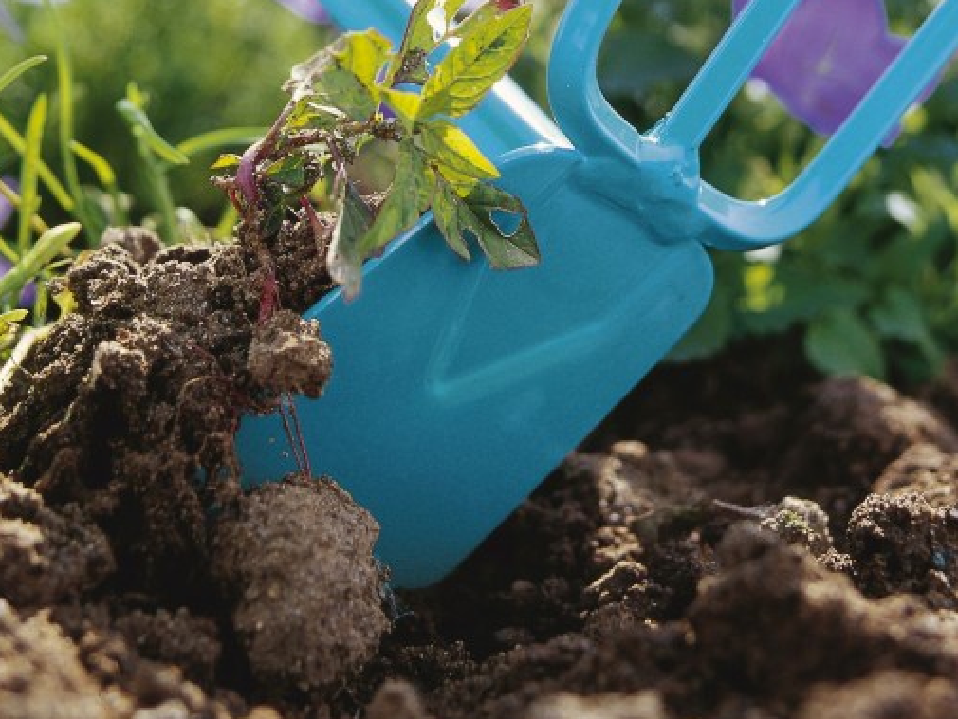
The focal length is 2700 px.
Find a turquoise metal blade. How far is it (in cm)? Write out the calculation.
Location: (492, 361)
Edge pixels: (249, 482), (670, 202)
Span in pixels = sqrt((670 - 249)^2 + (482 - 202)^2) = 506 px
Physical span ≈ 9.9 cm
Distance = focal length * physical span / span in pixels = 2700 * 9.9 / 506 = 52.8 cm
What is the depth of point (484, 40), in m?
0.500
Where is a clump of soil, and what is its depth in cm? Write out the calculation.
Location: (298, 571)
Edge pixels: (279, 480), (325, 689)
Span in pixels = sqrt((325 - 279)^2 + (689 - 480)^2) = 214 px
Physical span ≈ 3.8 cm
Distance = focal length * physical span / span in pixels = 2700 * 3.8 / 214 = 47.9 cm
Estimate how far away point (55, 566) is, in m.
0.467
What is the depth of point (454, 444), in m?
0.530
